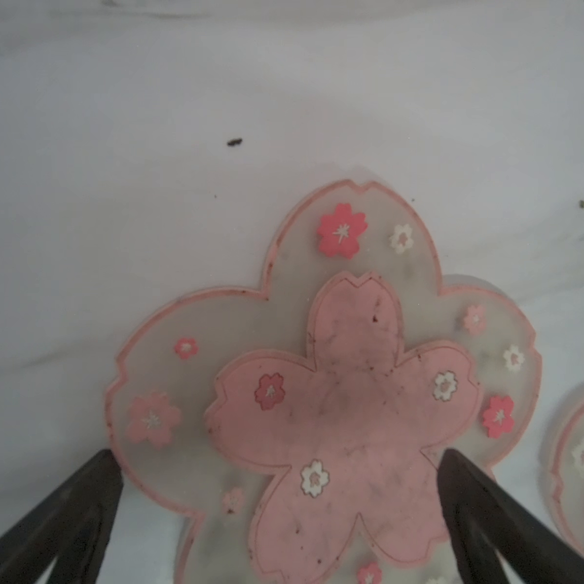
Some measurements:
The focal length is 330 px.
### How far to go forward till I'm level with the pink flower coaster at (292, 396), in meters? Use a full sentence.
The fingertips would draw level with the pink flower coaster at (292, 396) after a forward move of 0.02 m.

